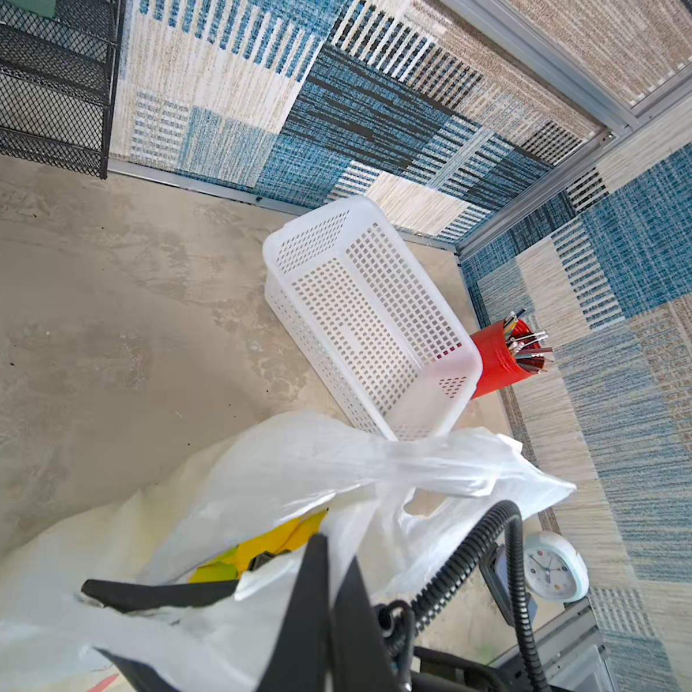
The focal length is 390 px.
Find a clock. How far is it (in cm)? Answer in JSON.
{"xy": [551, 558], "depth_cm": 64.3}
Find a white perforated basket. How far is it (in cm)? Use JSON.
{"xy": [358, 304], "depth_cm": 70.6}
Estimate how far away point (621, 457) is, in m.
0.714
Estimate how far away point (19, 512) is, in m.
0.366
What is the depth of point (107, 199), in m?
0.532
